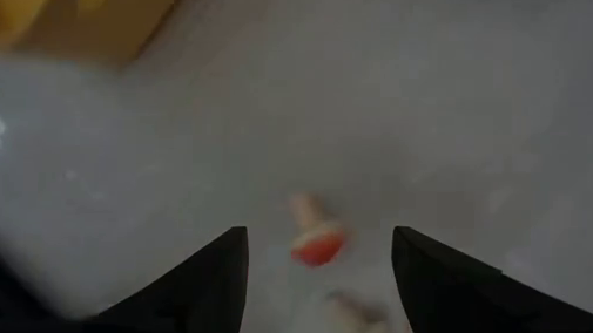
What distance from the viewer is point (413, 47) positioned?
0.674ft

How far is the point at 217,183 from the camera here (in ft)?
0.734

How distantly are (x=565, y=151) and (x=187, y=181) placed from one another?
0.669ft

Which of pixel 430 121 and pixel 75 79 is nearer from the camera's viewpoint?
pixel 430 121

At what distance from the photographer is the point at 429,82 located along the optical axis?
204 millimetres

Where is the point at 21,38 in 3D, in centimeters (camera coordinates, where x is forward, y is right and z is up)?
(16.0, -11.7, 5.5)

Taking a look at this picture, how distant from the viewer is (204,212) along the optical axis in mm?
225

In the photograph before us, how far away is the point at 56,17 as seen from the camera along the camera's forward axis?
166 millimetres

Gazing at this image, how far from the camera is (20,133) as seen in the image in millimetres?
248

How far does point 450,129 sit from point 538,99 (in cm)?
4.5

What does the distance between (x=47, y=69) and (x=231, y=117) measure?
132 millimetres

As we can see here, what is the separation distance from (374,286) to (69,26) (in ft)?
0.654

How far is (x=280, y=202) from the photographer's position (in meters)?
0.217

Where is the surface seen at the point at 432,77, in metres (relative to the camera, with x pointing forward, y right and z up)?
(0.203, 0.072, 0.047)

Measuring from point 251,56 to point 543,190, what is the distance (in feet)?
0.560

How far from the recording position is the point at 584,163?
0.190 m

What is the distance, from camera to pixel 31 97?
0.247 metres

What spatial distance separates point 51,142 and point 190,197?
104 millimetres

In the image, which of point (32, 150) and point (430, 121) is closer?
point (430, 121)

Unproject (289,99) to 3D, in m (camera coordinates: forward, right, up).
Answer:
(0.217, -0.004, 0.038)

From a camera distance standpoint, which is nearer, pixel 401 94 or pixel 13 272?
pixel 401 94
